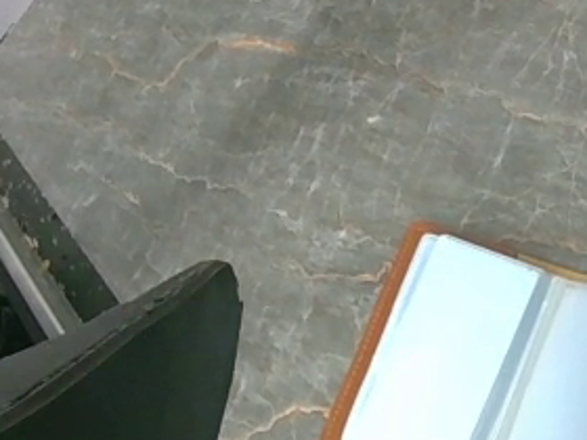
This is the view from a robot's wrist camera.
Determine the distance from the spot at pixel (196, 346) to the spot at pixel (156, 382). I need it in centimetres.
about 1.4 cm
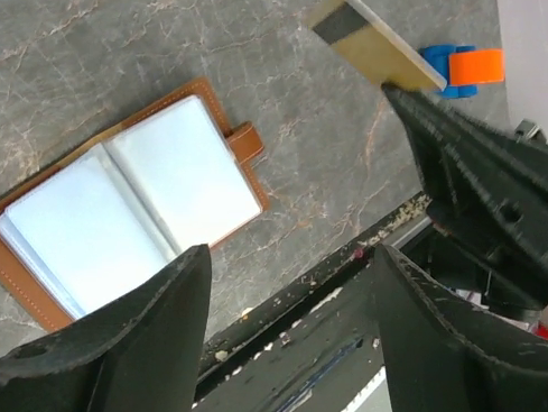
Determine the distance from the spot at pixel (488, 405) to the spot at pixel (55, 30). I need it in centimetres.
about 27.8 cm
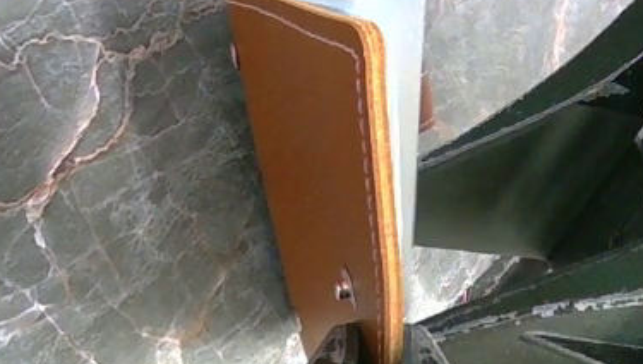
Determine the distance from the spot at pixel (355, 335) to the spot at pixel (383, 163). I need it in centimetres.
about 3.8 cm
